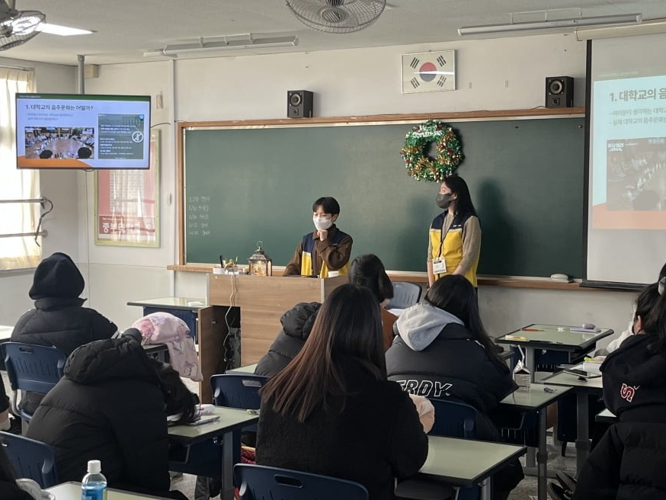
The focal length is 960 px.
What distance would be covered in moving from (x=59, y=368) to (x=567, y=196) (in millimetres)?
4272

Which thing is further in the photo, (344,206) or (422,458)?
(344,206)

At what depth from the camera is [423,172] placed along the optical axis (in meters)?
8.00

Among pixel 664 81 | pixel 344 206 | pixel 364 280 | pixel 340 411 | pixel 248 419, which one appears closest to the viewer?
pixel 340 411

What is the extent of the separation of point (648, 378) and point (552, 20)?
3.97 m

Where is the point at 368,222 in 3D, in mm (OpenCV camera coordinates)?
(309, -243, 8410)

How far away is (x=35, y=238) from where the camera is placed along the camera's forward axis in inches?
384

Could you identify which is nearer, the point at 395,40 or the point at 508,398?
the point at 508,398

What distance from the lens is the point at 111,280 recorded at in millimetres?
10059

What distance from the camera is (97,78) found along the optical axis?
32.6ft

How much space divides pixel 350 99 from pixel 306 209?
1.06 m

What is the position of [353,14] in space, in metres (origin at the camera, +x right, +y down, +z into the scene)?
(0.09, -1.07, 4.39)

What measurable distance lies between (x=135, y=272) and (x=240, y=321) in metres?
3.17

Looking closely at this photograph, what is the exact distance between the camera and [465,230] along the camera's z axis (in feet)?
24.6

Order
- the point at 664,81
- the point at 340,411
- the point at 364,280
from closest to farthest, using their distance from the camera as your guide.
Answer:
the point at 340,411 < the point at 364,280 < the point at 664,81

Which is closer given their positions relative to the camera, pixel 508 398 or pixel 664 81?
pixel 508 398

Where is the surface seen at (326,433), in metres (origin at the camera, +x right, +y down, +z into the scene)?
(-0.02, 0.53, 2.81)

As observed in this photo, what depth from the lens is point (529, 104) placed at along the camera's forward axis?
7.61m

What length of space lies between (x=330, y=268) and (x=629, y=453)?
4.53m

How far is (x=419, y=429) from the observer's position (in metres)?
2.87

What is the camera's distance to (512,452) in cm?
331

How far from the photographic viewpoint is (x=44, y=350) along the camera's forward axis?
190 inches

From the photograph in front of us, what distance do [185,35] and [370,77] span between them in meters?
1.62
